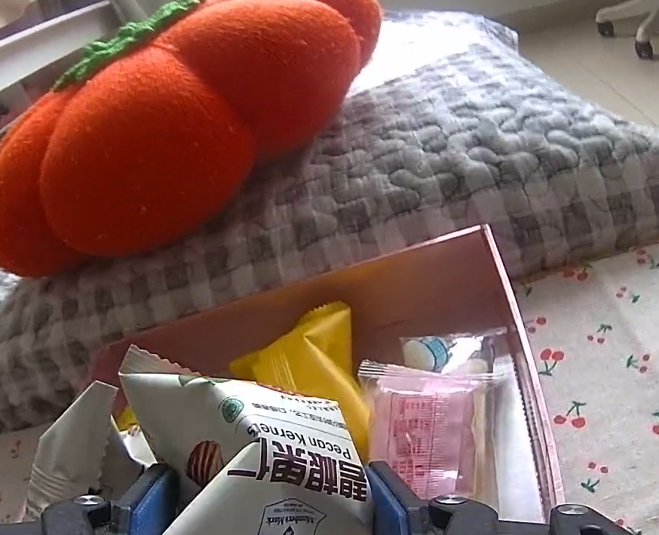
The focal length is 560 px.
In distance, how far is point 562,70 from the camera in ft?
4.959

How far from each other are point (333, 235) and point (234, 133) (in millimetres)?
84

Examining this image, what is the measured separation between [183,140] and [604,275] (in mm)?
246

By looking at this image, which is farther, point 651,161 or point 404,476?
point 651,161

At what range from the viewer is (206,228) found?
373mm

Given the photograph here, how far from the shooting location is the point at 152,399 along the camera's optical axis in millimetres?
128

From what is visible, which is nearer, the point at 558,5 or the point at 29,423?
the point at 29,423

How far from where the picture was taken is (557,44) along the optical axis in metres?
1.711

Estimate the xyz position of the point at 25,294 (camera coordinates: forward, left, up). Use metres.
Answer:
(0.427, 0.256, -0.017)

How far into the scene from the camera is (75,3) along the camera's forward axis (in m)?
1.766

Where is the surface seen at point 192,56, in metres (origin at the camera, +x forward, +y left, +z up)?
(0.331, 0.082, 0.135)

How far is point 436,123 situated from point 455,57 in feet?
0.528

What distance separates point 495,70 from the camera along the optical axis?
41.9 centimetres

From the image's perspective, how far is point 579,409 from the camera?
226 mm

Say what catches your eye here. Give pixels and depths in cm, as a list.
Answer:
- pecan packet [269, 482]: 10.6 cm

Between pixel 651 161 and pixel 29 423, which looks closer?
pixel 651 161

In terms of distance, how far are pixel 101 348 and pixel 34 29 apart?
1.397 m

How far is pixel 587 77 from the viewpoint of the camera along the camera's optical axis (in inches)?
55.29
